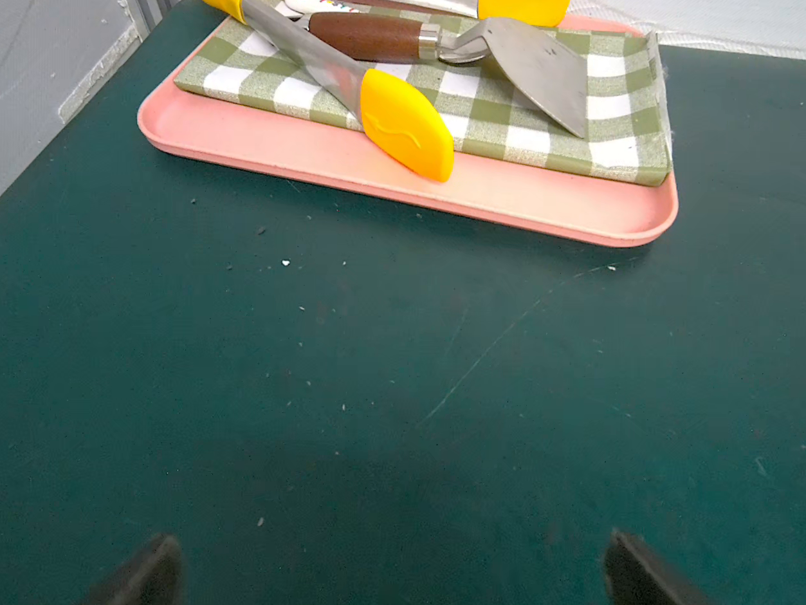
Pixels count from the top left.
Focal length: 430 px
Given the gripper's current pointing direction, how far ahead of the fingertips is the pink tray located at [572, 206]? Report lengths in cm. around 16.3 cm
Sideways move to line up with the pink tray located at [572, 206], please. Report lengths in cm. 9.3 cm to the right
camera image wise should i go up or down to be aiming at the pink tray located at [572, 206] up
